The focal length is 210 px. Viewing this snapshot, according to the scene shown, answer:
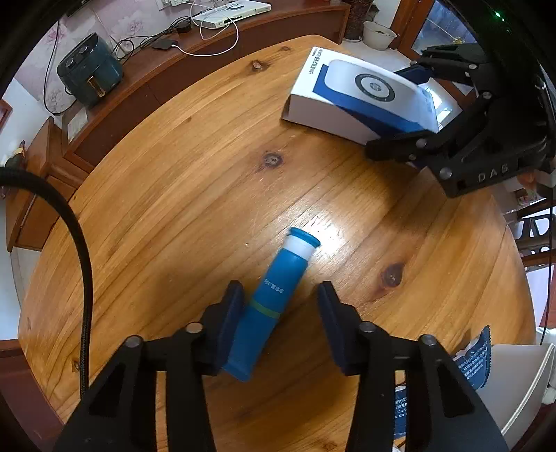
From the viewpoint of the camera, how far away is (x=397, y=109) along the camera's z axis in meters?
0.113

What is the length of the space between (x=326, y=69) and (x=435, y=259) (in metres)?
0.162

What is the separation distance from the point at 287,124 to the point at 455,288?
0.190 meters

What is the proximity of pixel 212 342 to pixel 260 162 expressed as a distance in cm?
10.8

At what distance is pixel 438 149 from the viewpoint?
86 mm

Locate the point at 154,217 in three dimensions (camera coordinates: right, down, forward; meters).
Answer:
(-0.079, -0.009, 0.121)

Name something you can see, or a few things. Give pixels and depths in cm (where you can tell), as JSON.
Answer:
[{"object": "box", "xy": [354, 94], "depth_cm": 11.3}, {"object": "round wooden table", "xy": [174, 195], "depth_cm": 12.5}, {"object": "blue tube", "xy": [271, 299], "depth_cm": 10.7}, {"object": "blue printed packet", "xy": [476, 362]}, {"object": "white container", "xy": [521, 382]}]

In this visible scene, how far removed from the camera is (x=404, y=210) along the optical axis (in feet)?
0.443

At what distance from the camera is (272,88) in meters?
0.149

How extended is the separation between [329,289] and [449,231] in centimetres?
12.4

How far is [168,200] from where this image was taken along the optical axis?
0.124 m

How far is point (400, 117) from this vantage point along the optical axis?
0.111 m

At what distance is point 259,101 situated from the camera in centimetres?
14.5

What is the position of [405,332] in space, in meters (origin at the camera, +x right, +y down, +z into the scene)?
(0.091, 0.071, 0.119)

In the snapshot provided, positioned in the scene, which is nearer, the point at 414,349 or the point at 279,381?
the point at 414,349

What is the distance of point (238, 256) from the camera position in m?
0.121
